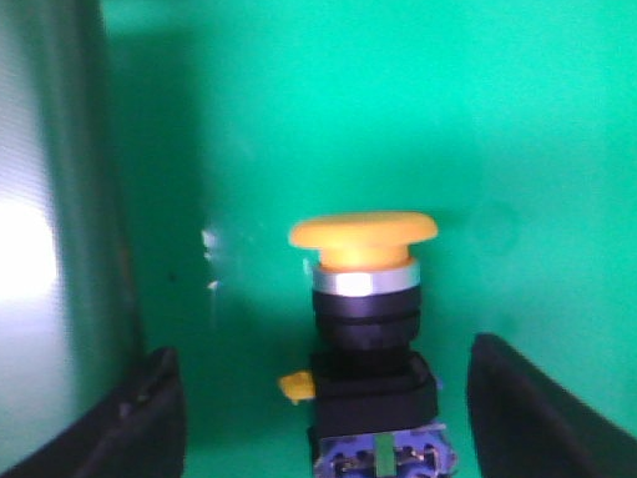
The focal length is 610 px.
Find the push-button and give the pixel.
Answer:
[367, 362]

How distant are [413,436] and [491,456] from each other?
3.8cm

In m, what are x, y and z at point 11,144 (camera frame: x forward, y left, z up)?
(0.111, 0.055, 0.017)

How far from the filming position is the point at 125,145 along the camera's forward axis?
15.9cm

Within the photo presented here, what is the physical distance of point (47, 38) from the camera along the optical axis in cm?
11.2

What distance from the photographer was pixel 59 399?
11.5 centimetres

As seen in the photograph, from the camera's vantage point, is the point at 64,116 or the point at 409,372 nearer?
the point at 64,116

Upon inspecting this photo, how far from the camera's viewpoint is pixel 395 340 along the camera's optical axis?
14.0cm

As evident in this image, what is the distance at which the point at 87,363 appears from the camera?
0.381 ft

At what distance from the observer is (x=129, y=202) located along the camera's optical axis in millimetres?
157

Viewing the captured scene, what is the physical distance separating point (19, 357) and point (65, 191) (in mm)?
31

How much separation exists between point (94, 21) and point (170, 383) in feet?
0.23

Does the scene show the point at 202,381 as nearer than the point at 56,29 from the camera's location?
No

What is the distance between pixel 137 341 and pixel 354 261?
0.05m

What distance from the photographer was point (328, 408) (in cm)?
13.8

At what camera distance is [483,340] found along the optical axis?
0.374ft

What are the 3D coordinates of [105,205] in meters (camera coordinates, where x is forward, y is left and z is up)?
(0.118, 0.041, 0.007)

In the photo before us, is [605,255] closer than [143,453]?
No
